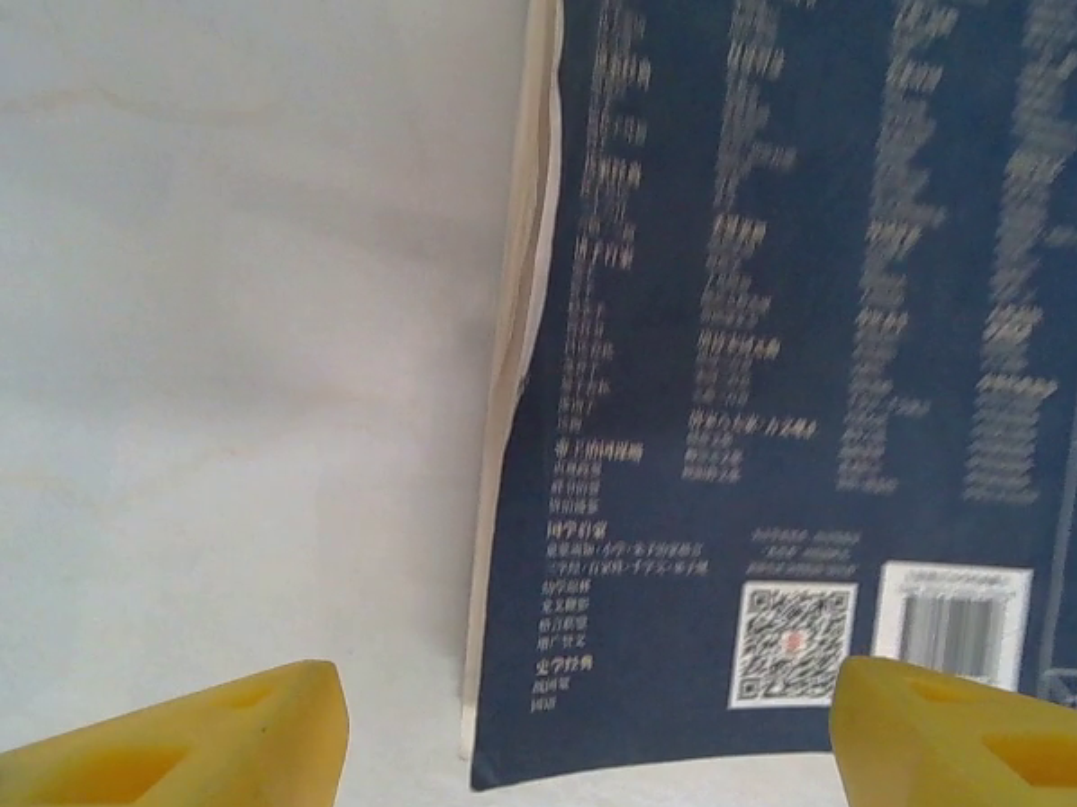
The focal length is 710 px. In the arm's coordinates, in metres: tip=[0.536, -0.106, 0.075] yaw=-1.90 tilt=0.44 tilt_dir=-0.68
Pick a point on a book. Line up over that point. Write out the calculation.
Book: pixel (822, 256)
Going straight down, the gripper lands at: (561, 627)
Error right in the image ≈ 0.051 m
Error up in the image ≈ 0.066 m
Image right, in the arm's axes = (cos(yaw), sin(yaw)) = (cos(-1.90), sin(-1.90)) = (-0.323, -0.946)
Image up, in the arm's axes = (-sin(yaw), cos(yaw)) = (0.946, -0.323)
Move = error right * image right + error up * image up = 0.051 * (-0.323, -0.946) + 0.066 * (0.946, -0.323) = (0.046, -0.070) m
New position = tip + move = (0.536, -0.106) + (0.046, -0.070) = (0.582, -0.176) m
Distance to move = sqrt(0.046^2 + (-0.070)^2) = 0.084 m
Lined up before moving (within 0.02 m)? 0.084 >= 0.02, so no
